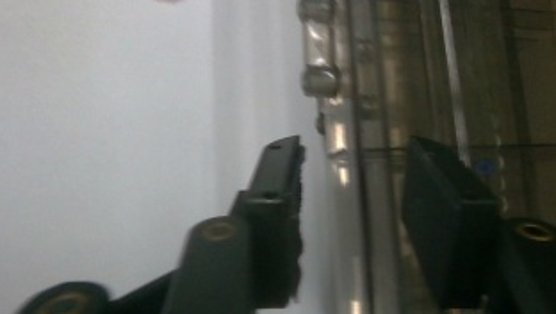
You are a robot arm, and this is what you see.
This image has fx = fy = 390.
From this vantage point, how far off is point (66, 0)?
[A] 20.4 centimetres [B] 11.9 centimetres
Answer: [A] 20.4 centimetres
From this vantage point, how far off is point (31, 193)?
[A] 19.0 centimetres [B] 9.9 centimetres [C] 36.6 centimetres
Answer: [A] 19.0 centimetres
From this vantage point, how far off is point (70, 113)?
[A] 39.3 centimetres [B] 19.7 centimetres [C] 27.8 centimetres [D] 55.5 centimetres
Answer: [B] 19.7 centimetres
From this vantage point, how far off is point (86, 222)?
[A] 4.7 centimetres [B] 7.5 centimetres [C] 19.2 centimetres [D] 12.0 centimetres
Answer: [C] 19.2 centimetres
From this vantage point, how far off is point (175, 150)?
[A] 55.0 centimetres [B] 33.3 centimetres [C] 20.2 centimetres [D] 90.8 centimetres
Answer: [C] 20.2 centimetres
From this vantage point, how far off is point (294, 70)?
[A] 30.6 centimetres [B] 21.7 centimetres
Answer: [B] 21.7 centimetres
